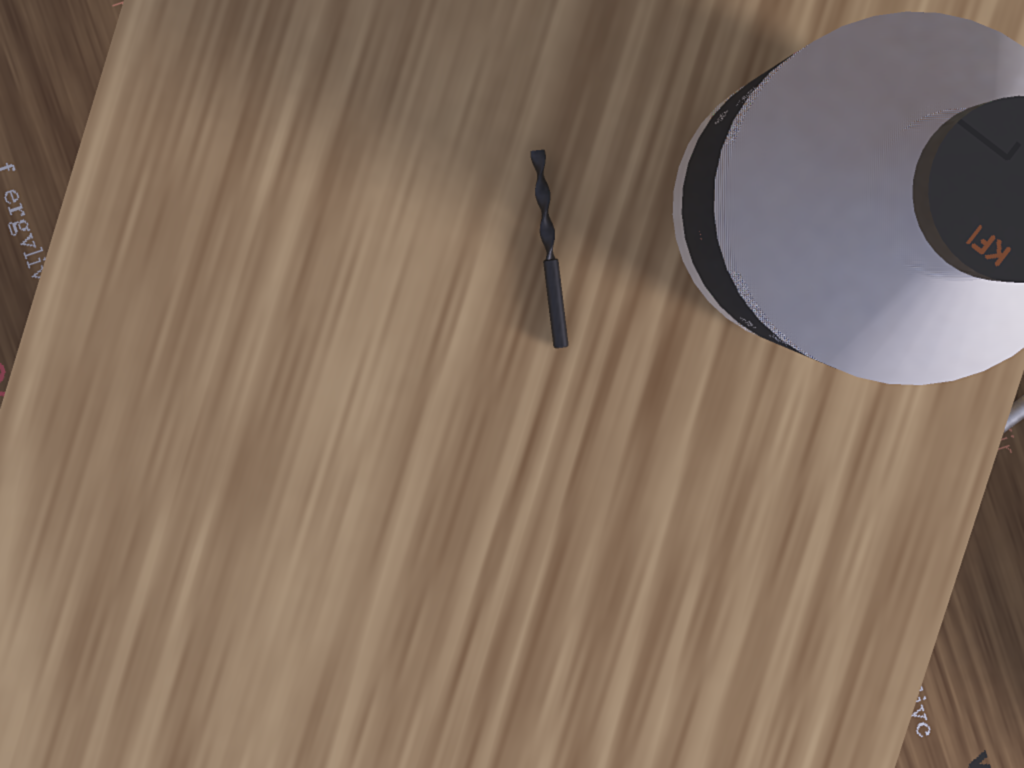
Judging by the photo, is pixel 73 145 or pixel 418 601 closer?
pixel 418 601

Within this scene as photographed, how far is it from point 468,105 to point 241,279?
78 mm

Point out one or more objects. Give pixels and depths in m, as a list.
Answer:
- bottle (869,200): 0.486 m

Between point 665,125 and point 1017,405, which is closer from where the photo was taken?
point 665,125

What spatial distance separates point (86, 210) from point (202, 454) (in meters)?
0.074

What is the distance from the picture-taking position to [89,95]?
105.2 cm

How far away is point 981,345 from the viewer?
524mm

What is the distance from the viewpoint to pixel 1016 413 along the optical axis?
1.051 metres

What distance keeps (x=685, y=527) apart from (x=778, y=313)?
0.201 m

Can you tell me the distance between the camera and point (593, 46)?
0.721 meters

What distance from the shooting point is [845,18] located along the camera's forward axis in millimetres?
720

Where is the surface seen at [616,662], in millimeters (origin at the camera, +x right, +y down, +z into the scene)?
(29, 77, 730)

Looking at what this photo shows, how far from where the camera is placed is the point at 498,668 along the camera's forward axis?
0.731m

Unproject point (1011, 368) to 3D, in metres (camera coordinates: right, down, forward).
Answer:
(0.137, -0.004, 0.726)

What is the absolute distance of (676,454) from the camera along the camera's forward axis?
2.386 ft

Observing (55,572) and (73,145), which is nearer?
(55,572)

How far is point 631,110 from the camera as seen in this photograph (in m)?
0.722

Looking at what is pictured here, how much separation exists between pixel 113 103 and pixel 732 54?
0.170 meters
